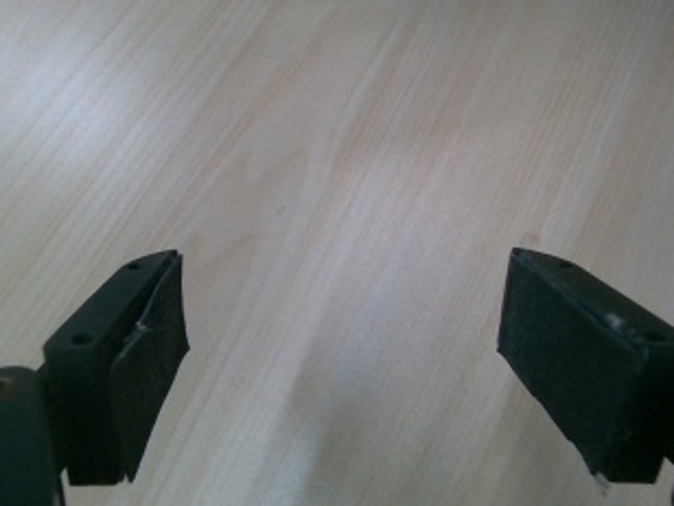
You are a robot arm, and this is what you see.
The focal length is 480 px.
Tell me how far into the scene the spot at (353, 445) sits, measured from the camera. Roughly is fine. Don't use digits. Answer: Six inches
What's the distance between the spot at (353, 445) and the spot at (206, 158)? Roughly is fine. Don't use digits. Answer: Five inches
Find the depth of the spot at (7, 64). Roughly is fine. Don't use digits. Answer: Nine inches
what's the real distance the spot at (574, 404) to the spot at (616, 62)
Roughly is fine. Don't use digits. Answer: Six inches
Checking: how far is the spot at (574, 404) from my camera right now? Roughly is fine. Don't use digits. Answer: Three inches
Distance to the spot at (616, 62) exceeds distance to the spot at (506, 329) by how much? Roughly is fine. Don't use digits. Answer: Three inches
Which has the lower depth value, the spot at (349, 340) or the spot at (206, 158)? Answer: The spot at (349, 340)
